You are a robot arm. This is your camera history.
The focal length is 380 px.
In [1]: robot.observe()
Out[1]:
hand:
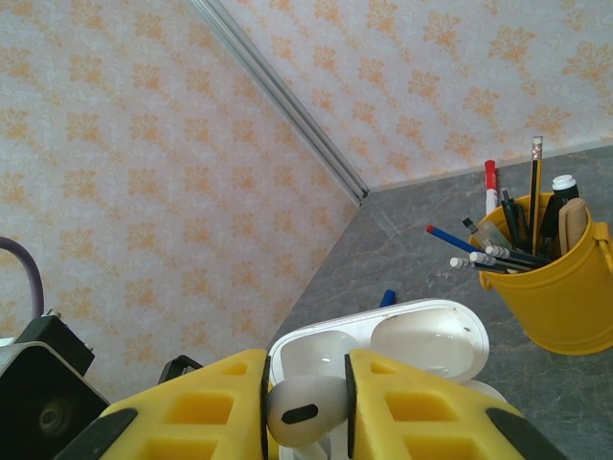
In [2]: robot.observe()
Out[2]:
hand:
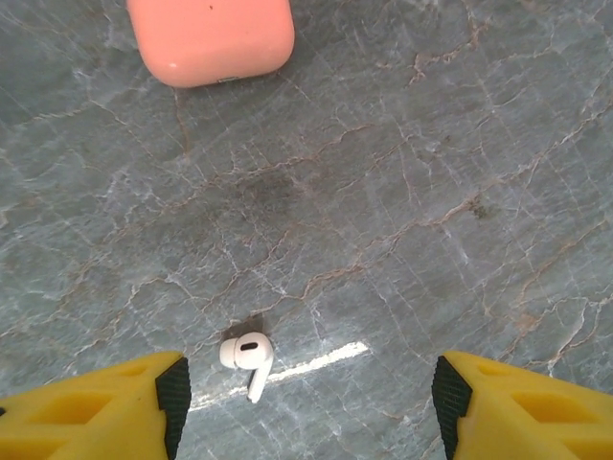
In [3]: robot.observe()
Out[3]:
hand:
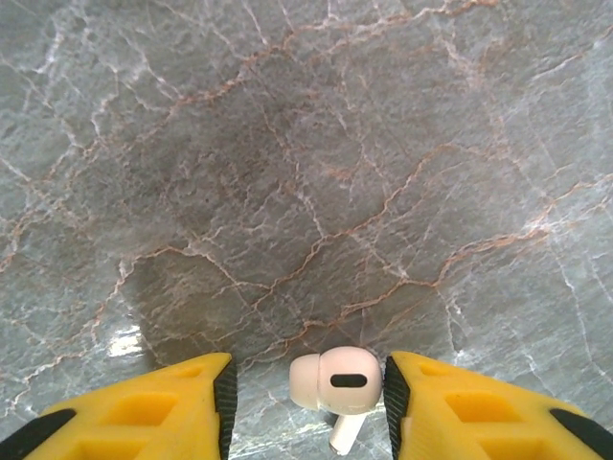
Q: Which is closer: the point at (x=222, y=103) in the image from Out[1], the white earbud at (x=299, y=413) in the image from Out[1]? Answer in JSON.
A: {"answer": "white earbud at (x=299, y=413) in the image from Out[1]"}
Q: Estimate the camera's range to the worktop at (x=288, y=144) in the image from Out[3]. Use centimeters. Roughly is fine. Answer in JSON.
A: {"answer_cm": 8}
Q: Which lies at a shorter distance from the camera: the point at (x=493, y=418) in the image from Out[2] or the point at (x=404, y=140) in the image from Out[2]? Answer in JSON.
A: {"answer": "point at (x=493, y=418) in the image from Out[2]"}
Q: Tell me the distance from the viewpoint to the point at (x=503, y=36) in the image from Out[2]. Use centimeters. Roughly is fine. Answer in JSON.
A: {"answer_cm": 17}
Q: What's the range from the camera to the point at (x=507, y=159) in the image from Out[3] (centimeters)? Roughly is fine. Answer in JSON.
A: {"answer_cm": 9}
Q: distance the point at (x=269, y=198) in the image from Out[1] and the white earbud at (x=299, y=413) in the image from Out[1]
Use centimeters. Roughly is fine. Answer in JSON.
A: {"answer_cm": 71}
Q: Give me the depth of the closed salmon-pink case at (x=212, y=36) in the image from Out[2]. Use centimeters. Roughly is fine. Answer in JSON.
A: {"answer_cm": 14}
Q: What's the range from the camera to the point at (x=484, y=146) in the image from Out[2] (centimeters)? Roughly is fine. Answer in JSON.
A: {"answer_cm": 18}
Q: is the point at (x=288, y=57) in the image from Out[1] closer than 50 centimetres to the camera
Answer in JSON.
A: {"answer": false}
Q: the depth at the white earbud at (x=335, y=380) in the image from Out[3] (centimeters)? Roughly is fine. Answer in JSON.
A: {"answer_cm": 9}
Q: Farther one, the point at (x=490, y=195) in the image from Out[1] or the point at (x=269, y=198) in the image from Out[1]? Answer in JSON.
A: {"answer": "point at (x=269, y=198) in the image from Out[1]"}
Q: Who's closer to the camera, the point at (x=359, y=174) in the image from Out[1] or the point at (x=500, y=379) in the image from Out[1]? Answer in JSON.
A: {"answer": "point at (x=500, y=379) in the image from Out[1]"}
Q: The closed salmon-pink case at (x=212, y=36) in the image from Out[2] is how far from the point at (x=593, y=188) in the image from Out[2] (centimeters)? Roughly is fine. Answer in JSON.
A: {"answer_cm": 19}
